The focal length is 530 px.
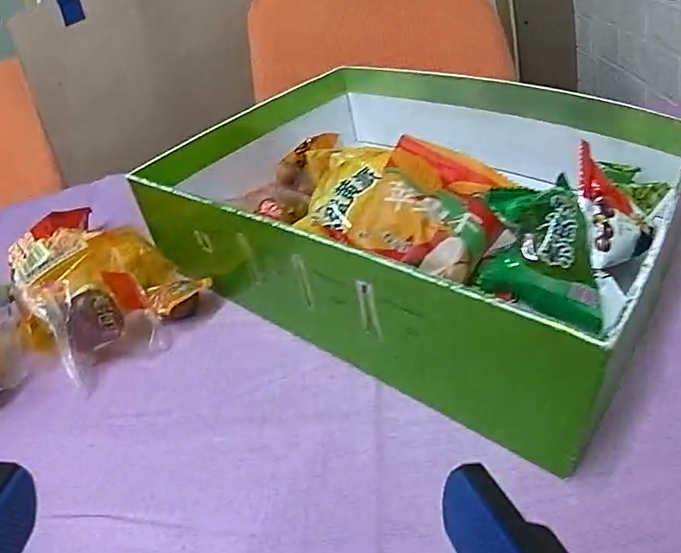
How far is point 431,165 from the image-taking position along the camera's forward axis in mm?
249

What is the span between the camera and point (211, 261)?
0.913 feet

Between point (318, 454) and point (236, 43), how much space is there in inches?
28.05

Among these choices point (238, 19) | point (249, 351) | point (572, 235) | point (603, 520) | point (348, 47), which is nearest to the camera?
point (603, 520)

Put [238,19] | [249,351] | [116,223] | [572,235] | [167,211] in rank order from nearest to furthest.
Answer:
[572,235] < [249,351] < [167,211] < [116,223] < [238,19]

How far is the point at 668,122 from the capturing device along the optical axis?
259mm

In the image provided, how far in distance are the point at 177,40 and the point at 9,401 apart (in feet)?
2.165

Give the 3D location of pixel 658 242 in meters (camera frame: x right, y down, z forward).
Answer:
(0.116, -0.014, 0.168)

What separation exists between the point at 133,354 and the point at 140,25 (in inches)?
25.68

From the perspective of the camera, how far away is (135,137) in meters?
0.808

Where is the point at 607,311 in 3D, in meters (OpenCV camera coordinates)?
(0.114, 0.012, 0.204)

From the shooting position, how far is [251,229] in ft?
0.753

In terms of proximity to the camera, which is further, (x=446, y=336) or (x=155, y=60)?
(x=155, y=60)

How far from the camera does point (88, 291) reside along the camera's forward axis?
25.0 cm

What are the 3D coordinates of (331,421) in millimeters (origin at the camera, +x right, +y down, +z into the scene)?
(-3, 60, 215)

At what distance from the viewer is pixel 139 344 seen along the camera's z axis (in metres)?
0.274

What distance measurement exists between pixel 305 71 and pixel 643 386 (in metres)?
0.594

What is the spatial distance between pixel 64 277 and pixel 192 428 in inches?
4.65

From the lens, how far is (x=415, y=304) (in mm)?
183

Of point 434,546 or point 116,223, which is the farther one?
point 116,223

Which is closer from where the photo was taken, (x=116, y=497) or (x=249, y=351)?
(x=116, y=497)

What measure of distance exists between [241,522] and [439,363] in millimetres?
94

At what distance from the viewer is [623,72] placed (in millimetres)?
790
